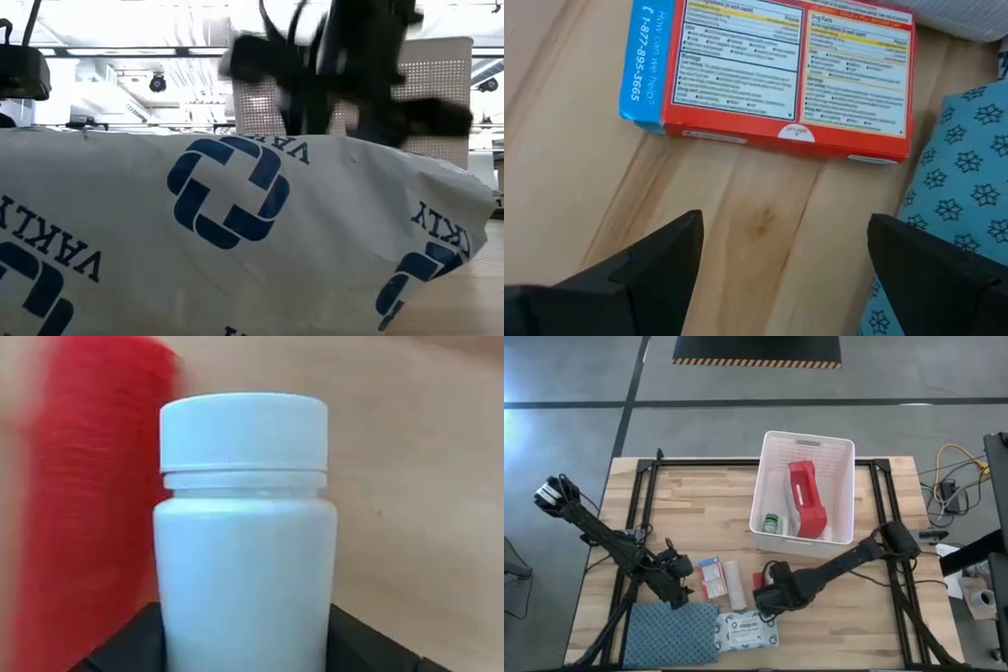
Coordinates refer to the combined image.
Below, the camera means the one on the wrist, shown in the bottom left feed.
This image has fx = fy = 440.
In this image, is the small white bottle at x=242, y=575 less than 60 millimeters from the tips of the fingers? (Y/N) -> Y
